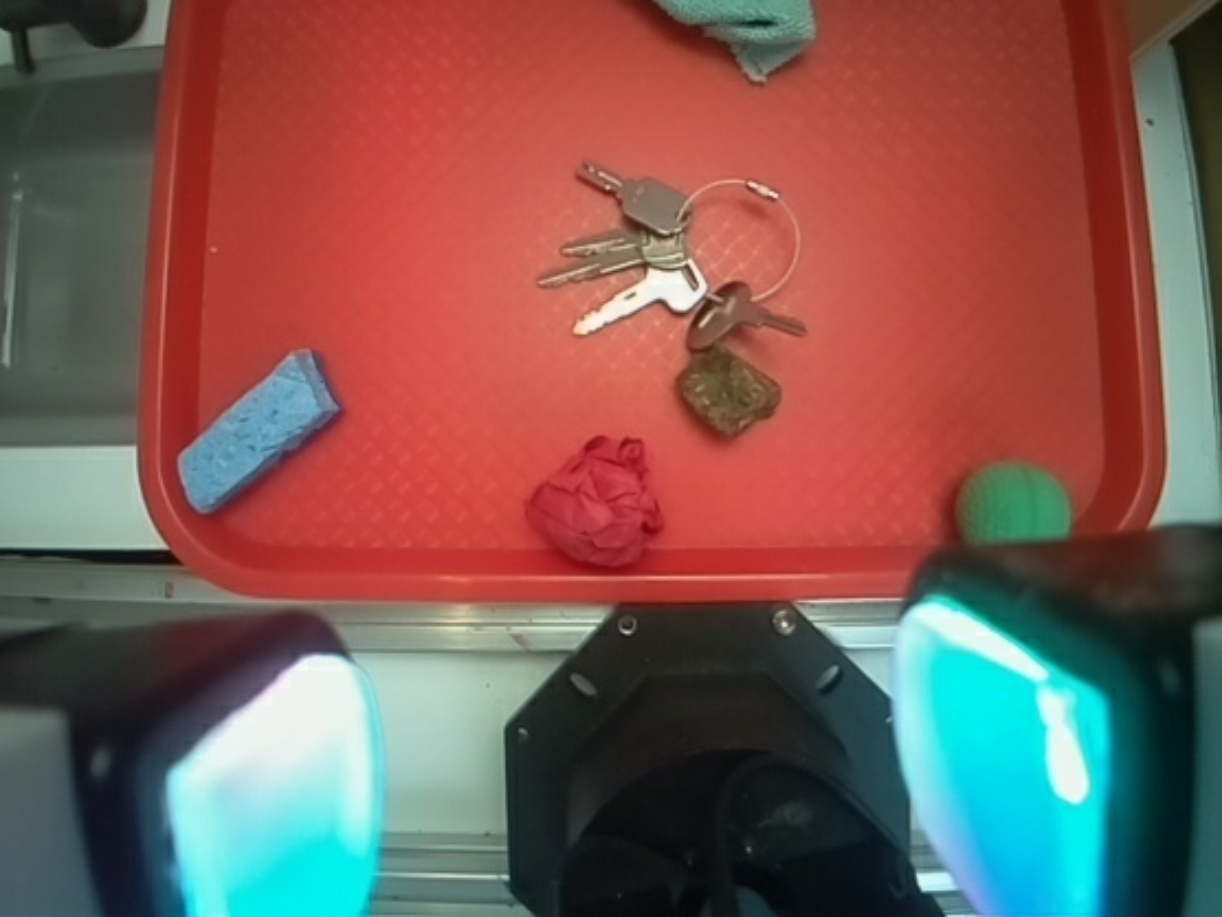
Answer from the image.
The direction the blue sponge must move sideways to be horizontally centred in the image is right.
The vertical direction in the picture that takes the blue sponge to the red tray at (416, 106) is up.
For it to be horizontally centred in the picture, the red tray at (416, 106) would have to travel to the right.
